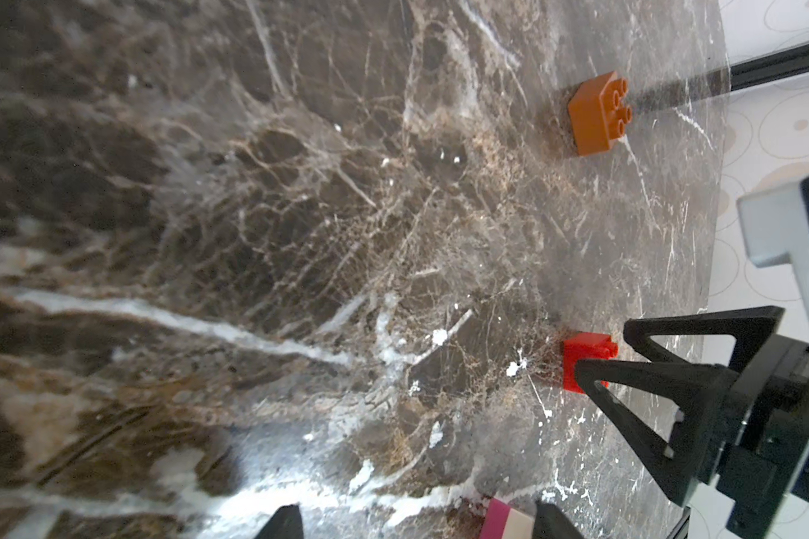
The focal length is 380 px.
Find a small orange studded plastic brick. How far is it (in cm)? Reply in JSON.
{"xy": [598, 110], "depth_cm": 21.8}
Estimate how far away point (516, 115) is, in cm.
18.8
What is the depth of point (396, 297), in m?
0.140
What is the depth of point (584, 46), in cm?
23.7
